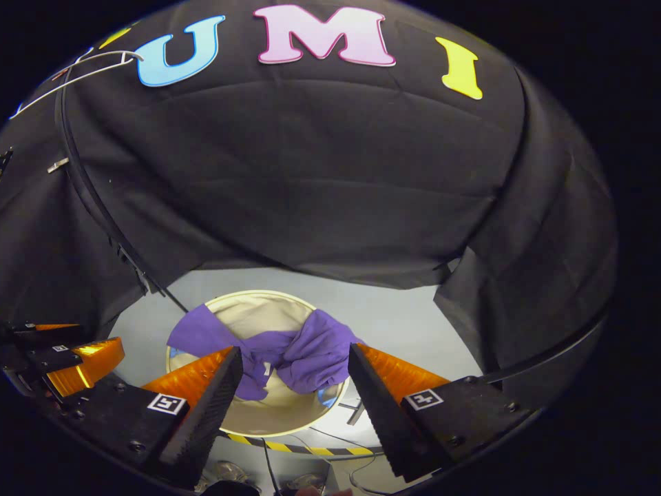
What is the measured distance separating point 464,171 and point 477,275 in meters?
0.559

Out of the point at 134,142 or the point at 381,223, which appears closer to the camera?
the point at 134,142

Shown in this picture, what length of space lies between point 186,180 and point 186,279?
27.89 inches

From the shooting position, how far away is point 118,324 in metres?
0.800

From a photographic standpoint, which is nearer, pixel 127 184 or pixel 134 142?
pixel 134 142

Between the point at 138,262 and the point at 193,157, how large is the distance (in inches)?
26.13

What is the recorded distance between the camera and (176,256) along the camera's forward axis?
82.2 centimetres

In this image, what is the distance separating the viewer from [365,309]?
997 mm

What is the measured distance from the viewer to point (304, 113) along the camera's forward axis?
1.523 feet

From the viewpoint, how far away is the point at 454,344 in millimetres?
911

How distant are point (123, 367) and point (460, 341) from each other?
194.1 centimetres

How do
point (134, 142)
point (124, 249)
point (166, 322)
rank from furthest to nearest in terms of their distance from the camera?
point (166, 322), point (124, 249), point (134, 142)

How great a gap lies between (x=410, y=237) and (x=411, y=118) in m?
0.539

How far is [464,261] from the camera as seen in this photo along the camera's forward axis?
95.2 cm

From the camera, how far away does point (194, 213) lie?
2.247ft

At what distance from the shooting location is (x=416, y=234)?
34.19 inches

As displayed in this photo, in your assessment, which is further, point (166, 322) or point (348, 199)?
point (166, 322)

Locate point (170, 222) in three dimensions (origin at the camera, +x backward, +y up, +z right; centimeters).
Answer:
(-67.4, 11.9, -60.2)

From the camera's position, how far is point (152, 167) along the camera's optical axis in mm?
491

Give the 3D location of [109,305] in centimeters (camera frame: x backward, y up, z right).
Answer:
(-75.1, -38.5, -126.3)

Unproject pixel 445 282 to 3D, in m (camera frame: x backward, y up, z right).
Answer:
(-1.071, -0.203, 0.630)

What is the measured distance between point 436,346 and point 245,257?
1057 mm

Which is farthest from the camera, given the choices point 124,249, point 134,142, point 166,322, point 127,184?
point 166,322
